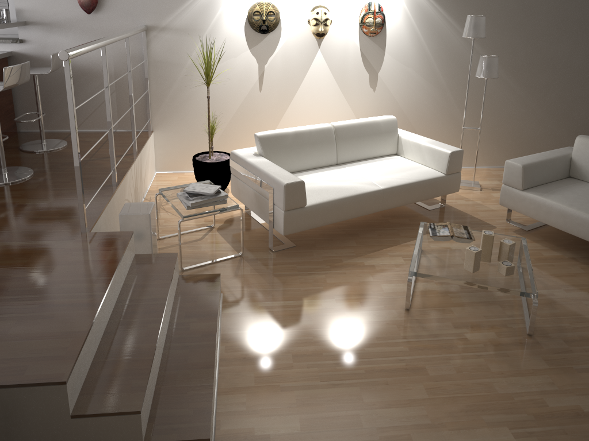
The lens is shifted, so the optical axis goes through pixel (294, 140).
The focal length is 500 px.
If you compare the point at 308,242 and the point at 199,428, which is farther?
the point at 308,242

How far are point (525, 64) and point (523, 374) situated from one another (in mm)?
3691

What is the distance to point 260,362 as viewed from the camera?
8.39 feet

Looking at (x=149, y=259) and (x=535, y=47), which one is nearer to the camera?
(x=149, y=259)

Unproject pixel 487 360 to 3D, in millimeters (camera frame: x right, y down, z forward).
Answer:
(1000, 1143, 2610)

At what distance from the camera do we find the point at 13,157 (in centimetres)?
420

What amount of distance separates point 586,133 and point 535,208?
7.83ft

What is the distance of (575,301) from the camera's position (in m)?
3.14

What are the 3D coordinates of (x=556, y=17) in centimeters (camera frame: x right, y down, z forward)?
(272, -128, 524)

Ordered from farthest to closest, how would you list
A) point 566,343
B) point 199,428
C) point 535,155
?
point 535,155
point 566,343
point 199,428

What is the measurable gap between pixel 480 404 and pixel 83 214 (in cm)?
229

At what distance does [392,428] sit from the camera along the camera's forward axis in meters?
2.18

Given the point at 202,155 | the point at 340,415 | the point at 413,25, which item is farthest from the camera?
the point at 413,25

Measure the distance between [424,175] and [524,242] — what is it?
3.33 ft

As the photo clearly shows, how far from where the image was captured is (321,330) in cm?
282

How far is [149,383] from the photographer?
81.0 inches

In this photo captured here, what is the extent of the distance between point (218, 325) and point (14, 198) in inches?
66.5

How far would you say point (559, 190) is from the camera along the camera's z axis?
153 inches

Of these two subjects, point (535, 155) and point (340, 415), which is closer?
point (340, 415)

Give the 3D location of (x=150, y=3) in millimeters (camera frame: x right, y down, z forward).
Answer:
(-1367, -1296, 4779)

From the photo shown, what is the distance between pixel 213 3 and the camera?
4.84m

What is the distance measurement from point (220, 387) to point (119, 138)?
3.01 meters

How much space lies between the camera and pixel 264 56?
16.5 feet
